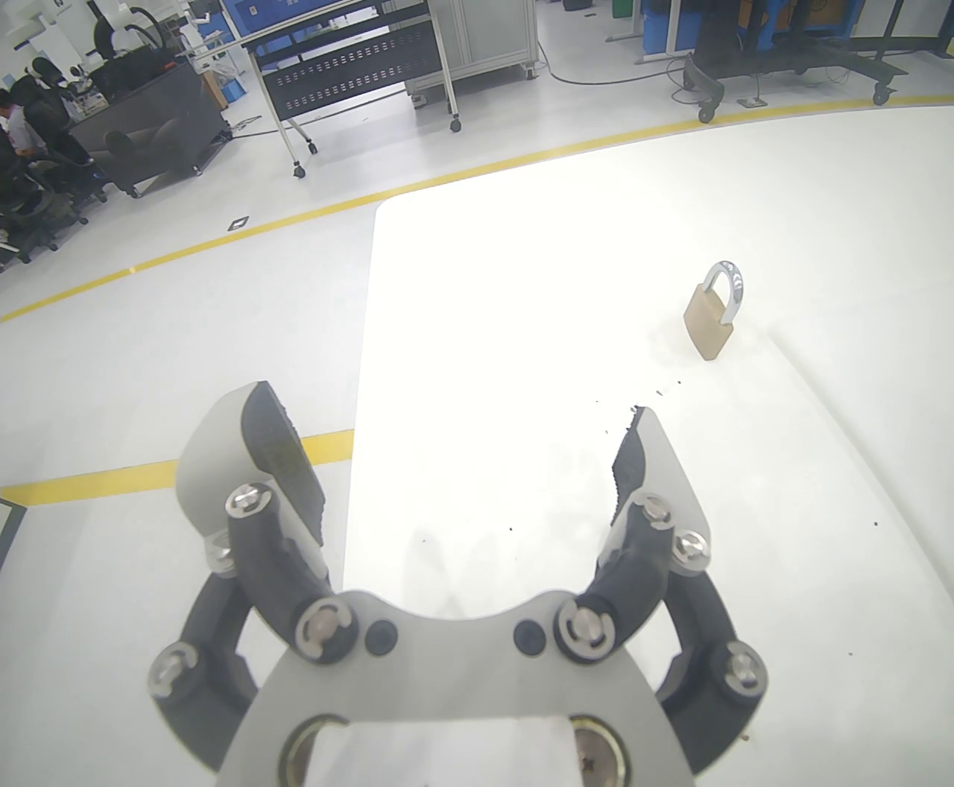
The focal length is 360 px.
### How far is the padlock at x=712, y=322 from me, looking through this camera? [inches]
9.2 in or so.

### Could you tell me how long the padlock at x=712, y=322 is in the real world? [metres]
I'd say 0.061 m.

